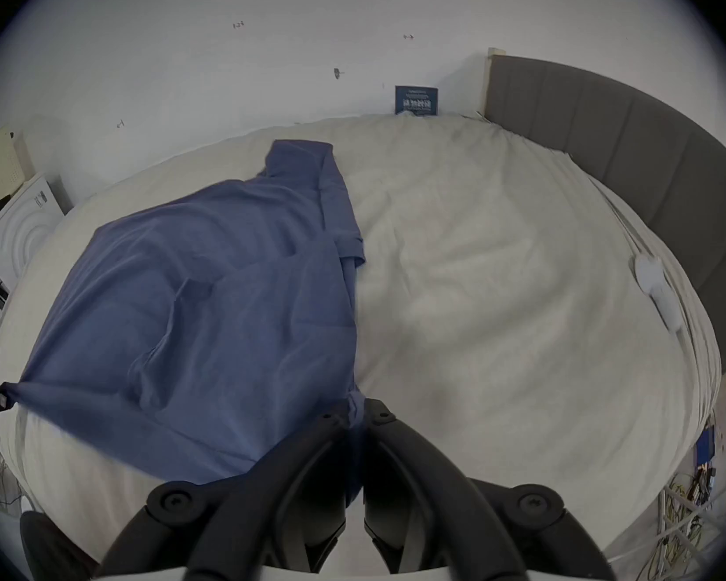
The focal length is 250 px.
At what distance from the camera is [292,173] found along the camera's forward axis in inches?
12.55

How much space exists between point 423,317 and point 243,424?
0.166 metres

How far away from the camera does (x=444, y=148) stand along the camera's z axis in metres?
0.458

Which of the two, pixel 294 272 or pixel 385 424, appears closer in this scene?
pixel 385 424

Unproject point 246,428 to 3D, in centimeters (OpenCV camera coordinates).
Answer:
(-8.1, 9.5, 14.4)

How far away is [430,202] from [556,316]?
0.210m

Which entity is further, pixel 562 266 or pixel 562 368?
pixel 562 266

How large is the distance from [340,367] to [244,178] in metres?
0.414

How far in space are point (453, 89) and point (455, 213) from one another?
35.75 inches

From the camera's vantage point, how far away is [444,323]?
8.10 inches

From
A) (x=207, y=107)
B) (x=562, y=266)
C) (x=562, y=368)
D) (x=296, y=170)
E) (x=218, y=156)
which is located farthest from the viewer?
(x=207, y=107)

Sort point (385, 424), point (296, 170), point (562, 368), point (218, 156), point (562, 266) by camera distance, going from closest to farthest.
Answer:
point (385, 424)
point (562, 368)
point (562, 266)
point (296, 170)
point (218, 156)

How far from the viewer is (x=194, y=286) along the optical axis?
20.4 centimetres

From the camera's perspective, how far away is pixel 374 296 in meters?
0.224

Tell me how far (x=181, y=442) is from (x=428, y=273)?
10.52 inches

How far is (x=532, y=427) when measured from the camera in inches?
5.63

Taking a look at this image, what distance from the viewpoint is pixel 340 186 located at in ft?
0.959

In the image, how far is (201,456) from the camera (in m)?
0.132

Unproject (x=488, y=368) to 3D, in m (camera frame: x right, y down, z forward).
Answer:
(0.100, 0.062, 0.177)

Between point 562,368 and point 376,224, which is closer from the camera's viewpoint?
point 562,368

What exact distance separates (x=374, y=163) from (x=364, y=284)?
279 millimetres

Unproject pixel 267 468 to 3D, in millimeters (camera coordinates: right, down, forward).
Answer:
(-28, 52, 57)

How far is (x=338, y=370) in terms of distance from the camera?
162 mm
